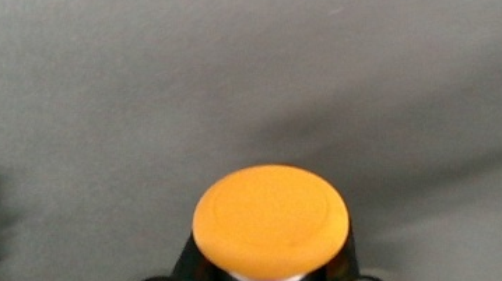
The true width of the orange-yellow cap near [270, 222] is 1.6 inches.
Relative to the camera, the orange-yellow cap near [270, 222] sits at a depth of 5.4 inches.
